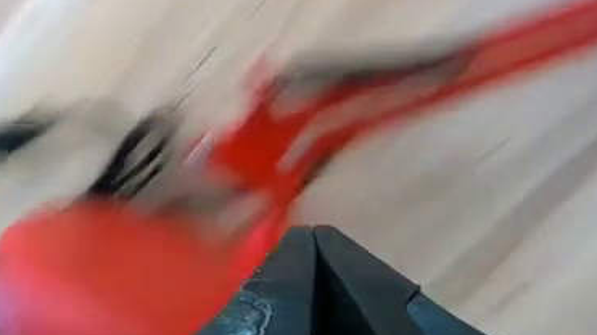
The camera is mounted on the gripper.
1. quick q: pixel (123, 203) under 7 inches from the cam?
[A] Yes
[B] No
B
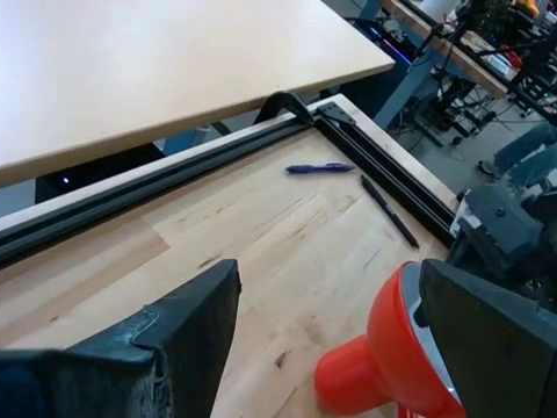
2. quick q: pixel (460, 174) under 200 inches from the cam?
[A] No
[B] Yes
B
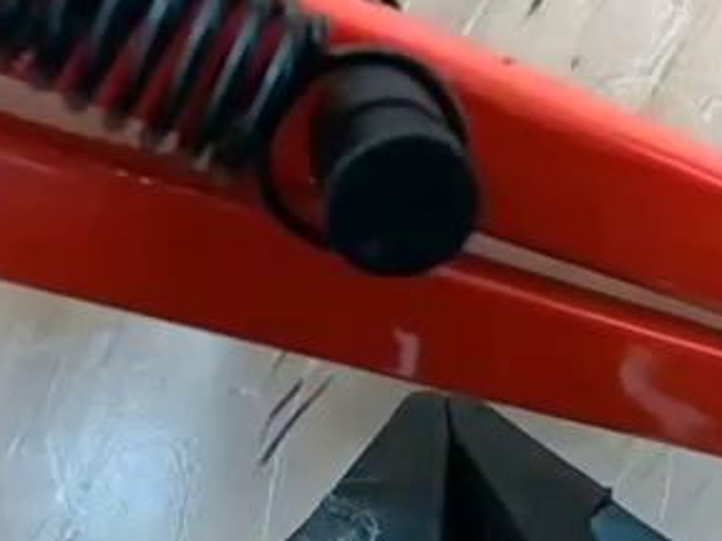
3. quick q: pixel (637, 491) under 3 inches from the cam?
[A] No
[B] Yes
A
